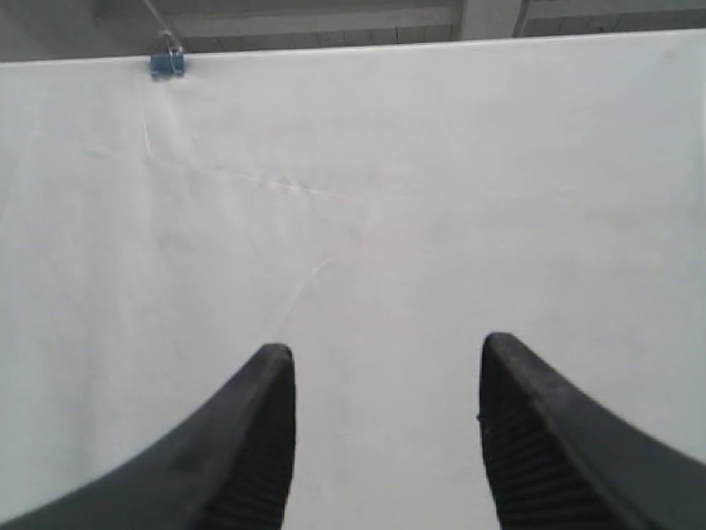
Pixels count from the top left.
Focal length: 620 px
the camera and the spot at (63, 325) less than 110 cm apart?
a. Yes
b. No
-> a. Yes
